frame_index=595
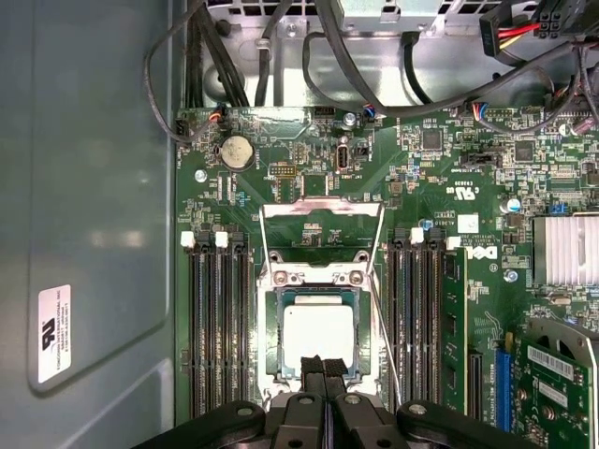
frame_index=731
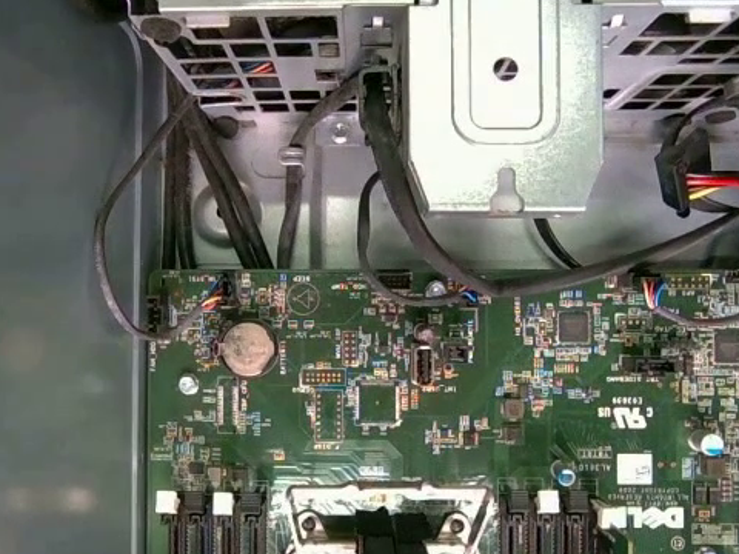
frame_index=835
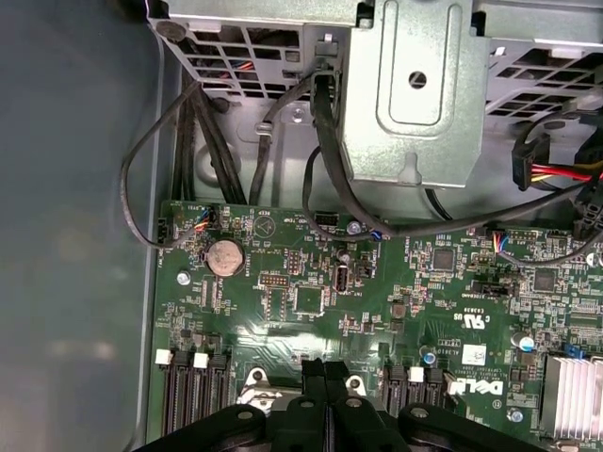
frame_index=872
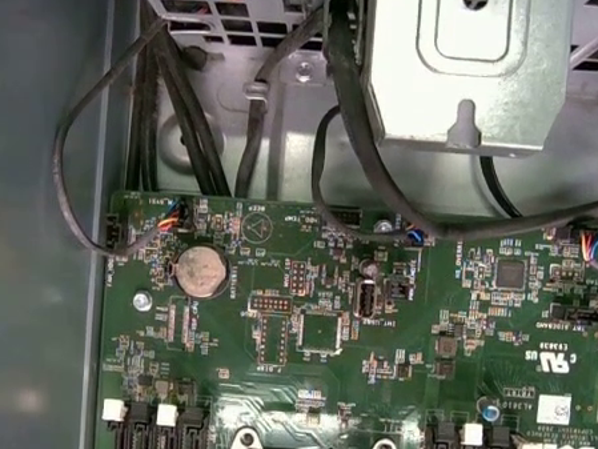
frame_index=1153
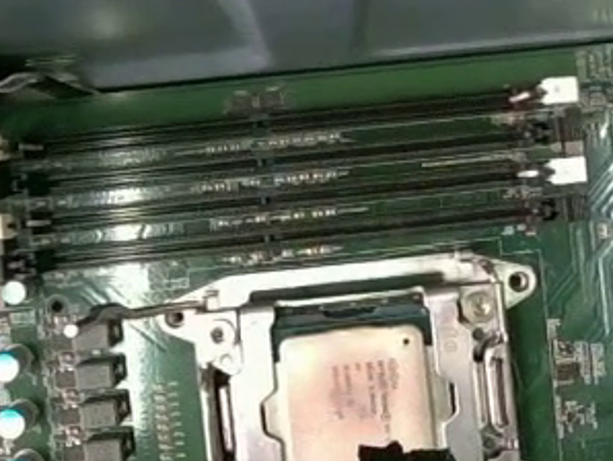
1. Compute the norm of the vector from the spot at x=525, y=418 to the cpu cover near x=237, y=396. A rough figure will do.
Best guess: 8 centimetres.
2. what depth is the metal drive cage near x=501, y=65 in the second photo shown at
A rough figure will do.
Around 15 centimetres.
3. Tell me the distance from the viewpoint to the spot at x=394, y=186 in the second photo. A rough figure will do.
It's roughly 16 centimetres from the lens.
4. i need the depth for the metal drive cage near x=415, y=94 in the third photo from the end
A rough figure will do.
Around 13 centimetres.
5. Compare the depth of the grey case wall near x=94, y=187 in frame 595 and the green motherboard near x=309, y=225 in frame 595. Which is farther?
The green motherboard is further.
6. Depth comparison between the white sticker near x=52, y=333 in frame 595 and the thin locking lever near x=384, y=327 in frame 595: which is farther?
The thin locking lever, by depth.
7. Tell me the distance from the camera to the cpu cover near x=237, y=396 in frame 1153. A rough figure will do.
The cpu cover near x=237, y=396 in frame 1153 sits about 22 centimetres away.
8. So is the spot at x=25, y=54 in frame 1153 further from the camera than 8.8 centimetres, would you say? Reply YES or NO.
YES
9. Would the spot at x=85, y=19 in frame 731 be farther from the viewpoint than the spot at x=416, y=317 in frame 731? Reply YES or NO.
NO
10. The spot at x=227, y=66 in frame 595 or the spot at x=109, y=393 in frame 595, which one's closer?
The spot at x=109, y=393 in frame 595, by the look of it.
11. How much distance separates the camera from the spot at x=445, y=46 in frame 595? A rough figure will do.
25 centimetres or so.
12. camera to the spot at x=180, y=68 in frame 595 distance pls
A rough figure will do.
Around 24 centimetres.
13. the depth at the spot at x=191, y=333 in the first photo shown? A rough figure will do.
Its depth is about 23 centimetres.
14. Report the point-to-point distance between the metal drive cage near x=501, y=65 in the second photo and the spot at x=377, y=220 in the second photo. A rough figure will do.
Approximately 10 centimetres.
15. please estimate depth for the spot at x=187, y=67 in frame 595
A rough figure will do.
Depth: 25 centimetres.
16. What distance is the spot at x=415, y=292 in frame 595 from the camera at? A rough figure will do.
I'd estimate 23 centimetres.
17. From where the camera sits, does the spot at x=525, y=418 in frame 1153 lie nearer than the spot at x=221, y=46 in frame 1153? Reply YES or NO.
NO
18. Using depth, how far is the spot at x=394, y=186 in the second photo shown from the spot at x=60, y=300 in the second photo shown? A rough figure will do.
That's roughly 10 centimetres.
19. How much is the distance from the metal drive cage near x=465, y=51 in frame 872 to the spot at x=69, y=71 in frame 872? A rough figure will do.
13 centimetres or so.
